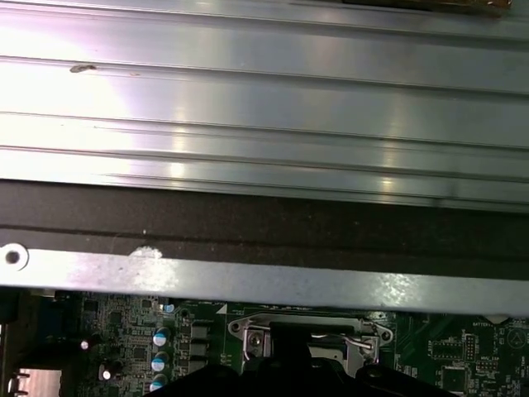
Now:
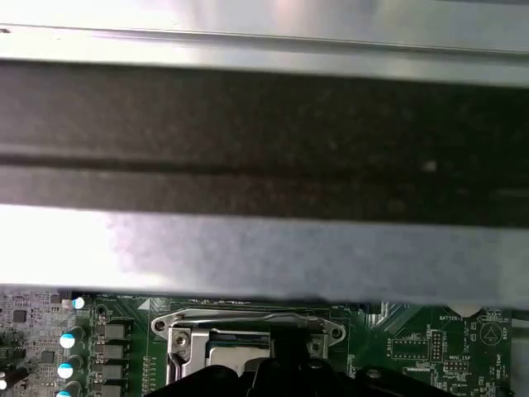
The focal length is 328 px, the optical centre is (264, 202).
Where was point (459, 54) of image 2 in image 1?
[489, 94]
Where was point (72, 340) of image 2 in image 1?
[164, 339]
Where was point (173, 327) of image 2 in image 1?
[248, 329]
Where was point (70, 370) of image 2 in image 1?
[162, 364]
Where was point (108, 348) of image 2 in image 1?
[193, 346]
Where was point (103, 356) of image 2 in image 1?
[187, 353]
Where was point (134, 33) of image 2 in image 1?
[207, 71]
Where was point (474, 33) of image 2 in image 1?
[502, 77]
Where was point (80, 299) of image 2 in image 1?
[171, 305]
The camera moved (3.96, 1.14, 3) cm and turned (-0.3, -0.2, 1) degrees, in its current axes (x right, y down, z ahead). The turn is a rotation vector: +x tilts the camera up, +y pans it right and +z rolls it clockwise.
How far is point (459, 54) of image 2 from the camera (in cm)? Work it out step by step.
In image 1: (489, 94)
Lens distortion: small
Without the rotation = (489, 94) rotated by (0.3, 0.2, -1) degrees = (489, 88)
Disparity in y = 88 - 54 = 34 px
Pixels from centre = 88 - 202 = -114 px
Depth = (focal length × move down - pixels from centre × move ahead) / disparity = (328 × 1.14 - (-114) × 3) / 34 = (373.92 - (-342)) / 34 = 715.92 / 34 = 21.1 cm
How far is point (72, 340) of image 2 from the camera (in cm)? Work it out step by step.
In image 1: (164, 339)
Lens distortion: small
Without the rotation = (164, 339) rotated by (0.3, 0.2, -1) degrees = (168, 339)
Disparity in x = 168 - 72 = 96 px
Pixels from centre = 168 - 264 = -96 px
Depth = (focal length × move right - pixels from centre × move ahead) / disparity = (328 × 3.96 - (-96) × 3) / 96 = (1298.88 - (-288)) / 96 = 1586.88 / 96 = 16.5 cm
